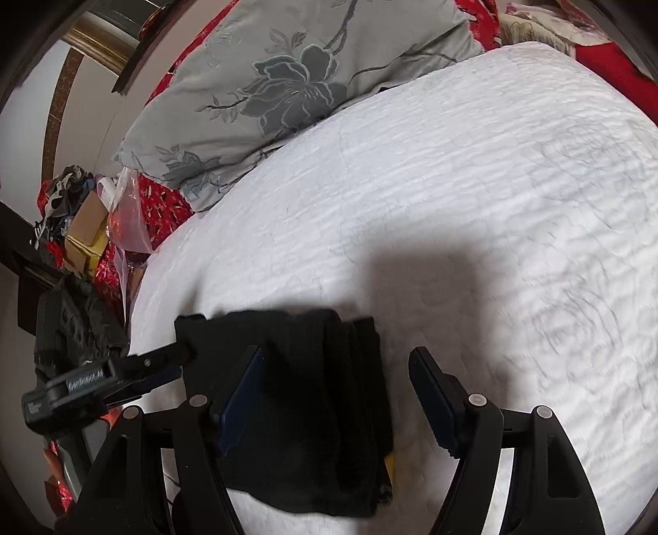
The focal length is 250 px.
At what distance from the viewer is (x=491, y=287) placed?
12.1cm

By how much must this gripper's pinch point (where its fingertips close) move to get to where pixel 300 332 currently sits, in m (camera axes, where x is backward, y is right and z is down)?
(-0.001, -0.019, -0.010)

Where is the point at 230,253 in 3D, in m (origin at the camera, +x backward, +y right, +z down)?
(-0.293, -0.128, -0.036)

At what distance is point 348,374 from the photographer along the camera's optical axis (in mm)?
118

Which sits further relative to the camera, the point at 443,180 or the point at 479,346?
the point at 443,180

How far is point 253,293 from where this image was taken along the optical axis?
0.235 m

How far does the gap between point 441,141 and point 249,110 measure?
0.288 metres

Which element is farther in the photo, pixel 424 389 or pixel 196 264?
pixel 196 264

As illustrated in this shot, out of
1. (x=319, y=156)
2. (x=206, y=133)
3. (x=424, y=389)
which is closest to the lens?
(x=424, y=389)

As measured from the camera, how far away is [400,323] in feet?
0.479

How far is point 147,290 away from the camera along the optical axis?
553mm

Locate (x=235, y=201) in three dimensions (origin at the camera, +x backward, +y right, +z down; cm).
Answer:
(-36.8, -15.9, -13.0)

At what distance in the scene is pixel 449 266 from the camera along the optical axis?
14.1cm

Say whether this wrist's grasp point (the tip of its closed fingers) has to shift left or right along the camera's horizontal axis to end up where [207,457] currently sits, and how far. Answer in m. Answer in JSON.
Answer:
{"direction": "left", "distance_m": 0.034}

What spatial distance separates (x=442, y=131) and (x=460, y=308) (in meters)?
0.161

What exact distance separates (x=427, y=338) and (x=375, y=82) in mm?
351

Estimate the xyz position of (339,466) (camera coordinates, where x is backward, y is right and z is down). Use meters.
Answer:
(-0.103, 0.002, 0.092)

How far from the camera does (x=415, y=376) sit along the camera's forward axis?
10.0 centimetres

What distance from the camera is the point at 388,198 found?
0.187 m

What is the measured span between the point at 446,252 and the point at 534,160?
0.103m

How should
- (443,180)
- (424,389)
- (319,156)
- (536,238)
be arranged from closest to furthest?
(424,389) < (536,238) < (443,180) < (319,156)

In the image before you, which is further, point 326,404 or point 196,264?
point 196,264

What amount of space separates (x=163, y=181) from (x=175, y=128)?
14.7 centimetres

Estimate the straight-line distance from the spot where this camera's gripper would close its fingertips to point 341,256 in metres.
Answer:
0.084

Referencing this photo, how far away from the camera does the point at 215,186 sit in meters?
0.435

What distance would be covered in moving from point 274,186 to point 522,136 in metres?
0.281

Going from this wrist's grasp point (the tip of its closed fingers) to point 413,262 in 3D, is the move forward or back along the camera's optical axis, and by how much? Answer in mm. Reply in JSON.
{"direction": "forward", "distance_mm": 27}
